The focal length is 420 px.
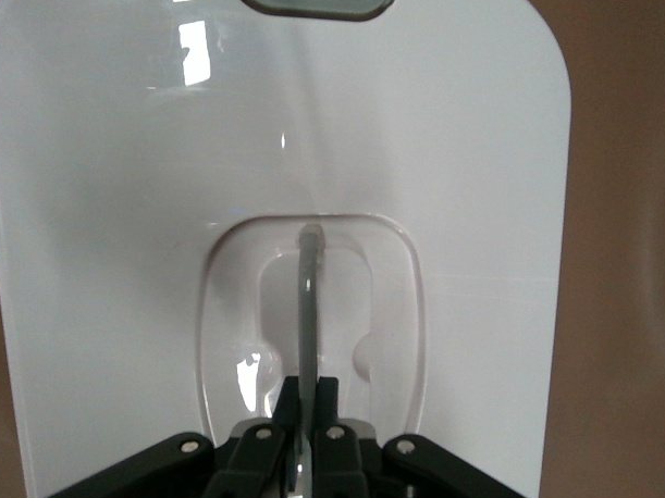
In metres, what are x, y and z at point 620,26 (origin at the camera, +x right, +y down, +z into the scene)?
(0.266, -0.205, 0.388)

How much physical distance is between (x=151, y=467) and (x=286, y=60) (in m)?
0.141

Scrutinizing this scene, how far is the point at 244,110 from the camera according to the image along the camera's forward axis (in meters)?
0.162

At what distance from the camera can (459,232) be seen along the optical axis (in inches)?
7.41

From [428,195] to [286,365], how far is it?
0.094 metres

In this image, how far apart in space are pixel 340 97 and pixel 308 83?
0.53 inches

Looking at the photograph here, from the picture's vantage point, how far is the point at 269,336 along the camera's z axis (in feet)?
0.565

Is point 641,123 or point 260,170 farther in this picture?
point 641,123

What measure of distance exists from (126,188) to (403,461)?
0.434 feet

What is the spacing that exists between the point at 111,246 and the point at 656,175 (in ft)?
1.637

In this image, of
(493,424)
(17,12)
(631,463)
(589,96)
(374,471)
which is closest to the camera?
(374,471)

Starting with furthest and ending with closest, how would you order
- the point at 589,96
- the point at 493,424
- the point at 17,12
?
the point at 589,96
the point at 493,424
the point at 17,12

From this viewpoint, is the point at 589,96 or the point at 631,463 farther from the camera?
the point at 631,463

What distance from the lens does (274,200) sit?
16.5 cm

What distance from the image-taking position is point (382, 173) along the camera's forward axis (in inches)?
7.00

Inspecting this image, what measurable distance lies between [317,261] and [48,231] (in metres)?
0.100

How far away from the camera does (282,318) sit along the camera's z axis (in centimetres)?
17.2

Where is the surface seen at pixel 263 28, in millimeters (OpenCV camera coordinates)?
(-25, -81, 157)

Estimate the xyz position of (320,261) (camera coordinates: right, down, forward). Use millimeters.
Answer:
(-5, 5, 175)

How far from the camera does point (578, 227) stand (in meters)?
0.438

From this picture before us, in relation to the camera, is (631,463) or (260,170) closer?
(260,170)

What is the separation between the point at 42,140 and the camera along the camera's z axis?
0.502ft

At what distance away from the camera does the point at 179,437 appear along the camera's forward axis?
113mm
